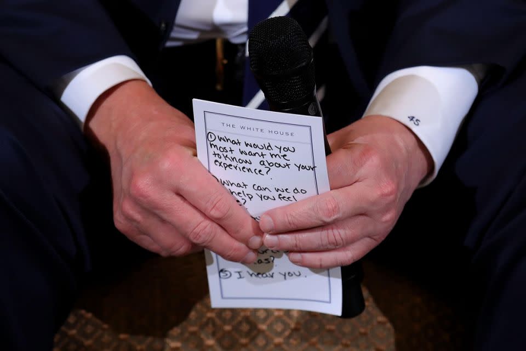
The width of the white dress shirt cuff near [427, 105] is three inches.
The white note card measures four inches across.
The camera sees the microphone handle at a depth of twenty-seven inches.
